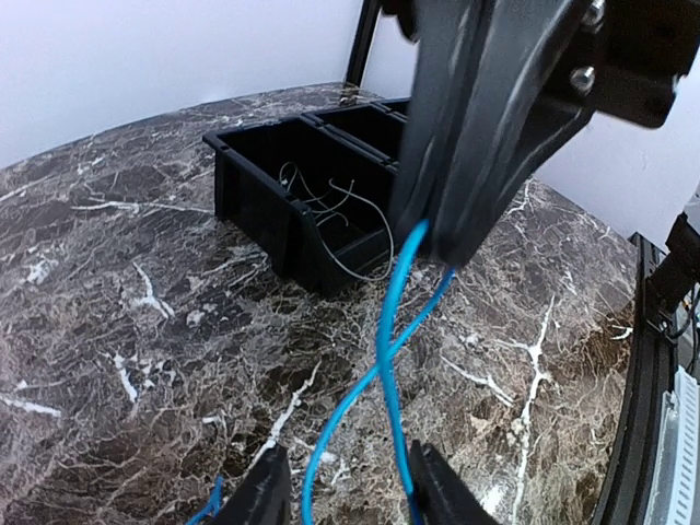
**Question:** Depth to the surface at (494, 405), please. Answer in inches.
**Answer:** 10.1in from the camera.

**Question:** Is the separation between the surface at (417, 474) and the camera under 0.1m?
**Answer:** yes

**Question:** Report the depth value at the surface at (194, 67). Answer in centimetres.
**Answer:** Its depth is about 53.4cm.

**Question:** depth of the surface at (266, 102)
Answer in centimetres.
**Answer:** Looks like 60.2cm.

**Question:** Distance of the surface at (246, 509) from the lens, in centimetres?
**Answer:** The surface at (246, 509) sits about 5.8cm away.

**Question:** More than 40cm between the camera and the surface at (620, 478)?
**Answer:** no

